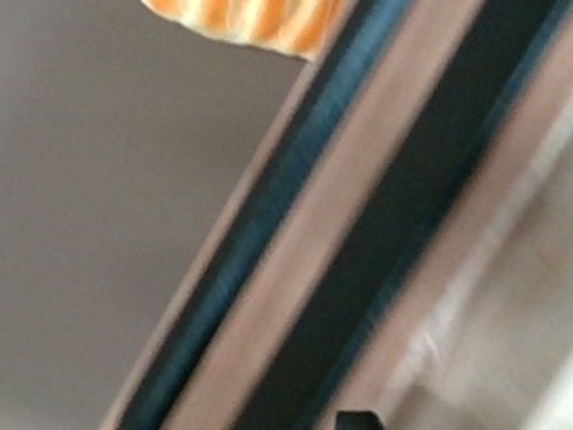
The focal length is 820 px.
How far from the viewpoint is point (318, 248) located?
21.0 centimetres

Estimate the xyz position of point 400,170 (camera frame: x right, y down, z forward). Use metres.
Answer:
(0.025, -0.011, 0.193)

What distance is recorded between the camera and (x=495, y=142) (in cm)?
17.8

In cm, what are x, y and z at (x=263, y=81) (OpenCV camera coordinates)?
(-1.3, -7.1, 43.5)

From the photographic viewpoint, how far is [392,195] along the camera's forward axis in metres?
0.192

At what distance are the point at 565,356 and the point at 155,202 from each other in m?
0.305

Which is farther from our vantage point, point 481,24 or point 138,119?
point 138,119

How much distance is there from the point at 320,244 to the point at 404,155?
0.032 metres

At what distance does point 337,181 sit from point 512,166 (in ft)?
0.172

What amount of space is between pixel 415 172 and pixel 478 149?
0.016 metres

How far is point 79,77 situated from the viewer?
0.404m

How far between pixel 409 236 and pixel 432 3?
0.064 meters

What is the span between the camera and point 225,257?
0.603ft

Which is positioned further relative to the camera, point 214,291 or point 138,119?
point 138,119

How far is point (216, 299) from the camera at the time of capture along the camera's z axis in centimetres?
18.4

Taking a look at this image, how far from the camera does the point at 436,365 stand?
0.181 metres

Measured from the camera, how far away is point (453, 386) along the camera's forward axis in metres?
0.180

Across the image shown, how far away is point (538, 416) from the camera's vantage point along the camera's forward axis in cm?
16.4

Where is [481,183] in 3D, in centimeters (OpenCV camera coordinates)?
(3.9, -0.7, 17.8)

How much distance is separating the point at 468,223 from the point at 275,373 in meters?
0.059
